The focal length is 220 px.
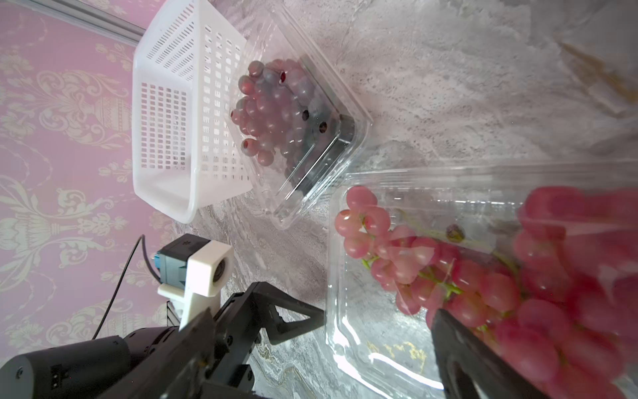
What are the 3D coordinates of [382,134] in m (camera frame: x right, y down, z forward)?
(0.060, -0.054, 0.211)

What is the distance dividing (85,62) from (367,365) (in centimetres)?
85.4

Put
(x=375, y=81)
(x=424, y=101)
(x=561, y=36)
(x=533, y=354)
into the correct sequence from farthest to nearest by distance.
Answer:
1. (x=375, y=81)
2. (x=424, y=101)
3. (x=561, y=36)
4. (x=533, y=354)

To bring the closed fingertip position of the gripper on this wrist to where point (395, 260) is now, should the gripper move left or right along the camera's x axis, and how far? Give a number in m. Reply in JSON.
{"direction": "right", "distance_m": 0.051}

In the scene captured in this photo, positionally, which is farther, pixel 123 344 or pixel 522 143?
pixel 123 344

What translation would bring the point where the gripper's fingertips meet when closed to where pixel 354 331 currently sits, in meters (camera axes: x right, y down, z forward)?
(0.037, 0.082, 0.141)

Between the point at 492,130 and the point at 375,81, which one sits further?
the point at 375,81

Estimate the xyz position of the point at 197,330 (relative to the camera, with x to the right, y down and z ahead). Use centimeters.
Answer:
(-4.7, 4.8, 8.6)

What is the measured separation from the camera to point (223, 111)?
273 mm

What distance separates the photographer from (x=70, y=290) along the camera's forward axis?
0.556 meters

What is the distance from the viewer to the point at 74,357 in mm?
166

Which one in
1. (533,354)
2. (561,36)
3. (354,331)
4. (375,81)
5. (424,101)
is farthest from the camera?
(354,331)

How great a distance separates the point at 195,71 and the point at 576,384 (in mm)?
343

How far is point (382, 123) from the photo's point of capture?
0.211 meters

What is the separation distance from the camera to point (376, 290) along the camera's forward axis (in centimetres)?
21.9

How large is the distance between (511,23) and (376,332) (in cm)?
25.3

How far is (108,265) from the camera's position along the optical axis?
605 mm

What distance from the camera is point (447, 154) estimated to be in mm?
175

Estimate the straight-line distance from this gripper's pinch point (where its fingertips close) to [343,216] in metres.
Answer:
0.085

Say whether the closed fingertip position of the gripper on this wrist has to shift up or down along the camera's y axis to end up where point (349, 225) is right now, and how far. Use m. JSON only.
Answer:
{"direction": "up", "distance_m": 0.030}

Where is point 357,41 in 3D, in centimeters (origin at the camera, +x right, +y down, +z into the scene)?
(3.9, -14.6, 22.7)

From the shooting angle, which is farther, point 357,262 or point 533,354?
point 357,262

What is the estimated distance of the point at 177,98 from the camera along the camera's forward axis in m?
0.498

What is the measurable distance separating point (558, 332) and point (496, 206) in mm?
75

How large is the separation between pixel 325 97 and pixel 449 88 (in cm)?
9.7

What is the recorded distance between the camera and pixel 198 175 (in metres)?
0.248

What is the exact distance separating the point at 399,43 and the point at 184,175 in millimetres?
491
